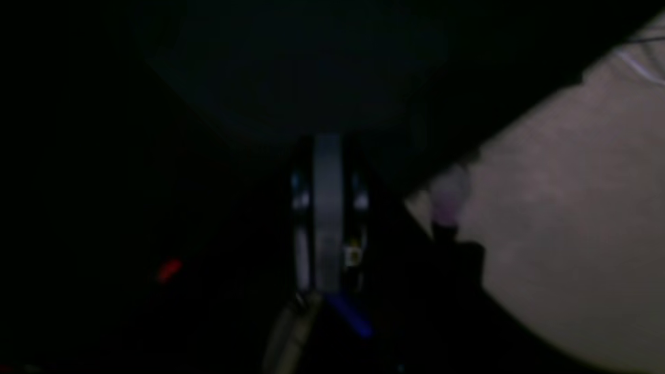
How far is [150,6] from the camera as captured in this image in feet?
0.486

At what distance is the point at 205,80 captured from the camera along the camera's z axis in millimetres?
163

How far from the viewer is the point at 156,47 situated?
6.27 inches

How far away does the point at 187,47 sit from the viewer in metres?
0.155

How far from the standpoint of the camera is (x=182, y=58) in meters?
0.159

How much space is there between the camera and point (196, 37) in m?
0.151

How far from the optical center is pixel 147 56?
164 mm

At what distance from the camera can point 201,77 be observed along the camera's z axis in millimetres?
162

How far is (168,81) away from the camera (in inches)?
6.64
